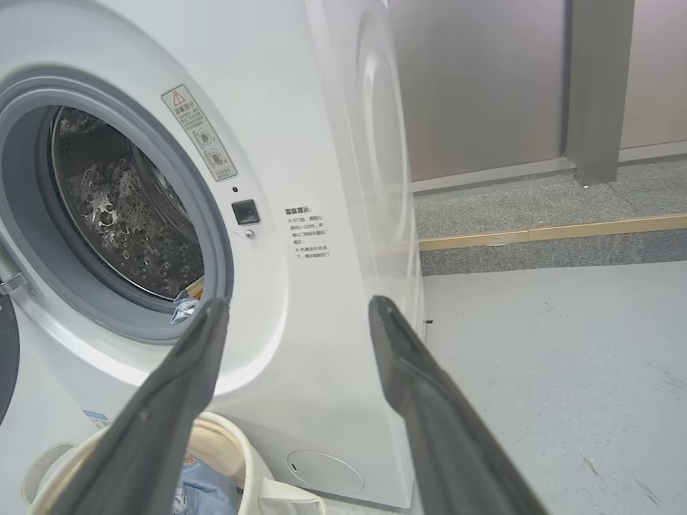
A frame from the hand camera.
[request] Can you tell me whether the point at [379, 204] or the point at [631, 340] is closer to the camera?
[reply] Going with the point at [379, 204].
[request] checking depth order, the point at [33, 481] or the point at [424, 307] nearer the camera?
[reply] The point at [33, 481] sits closer.
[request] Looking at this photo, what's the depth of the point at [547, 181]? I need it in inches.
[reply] Roughly 45.5 inches from the viewpoint.
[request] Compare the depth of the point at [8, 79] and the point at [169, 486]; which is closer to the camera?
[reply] the point at [169, 486]
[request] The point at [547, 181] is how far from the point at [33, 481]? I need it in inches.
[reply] Around 55.7 inches, point to point.
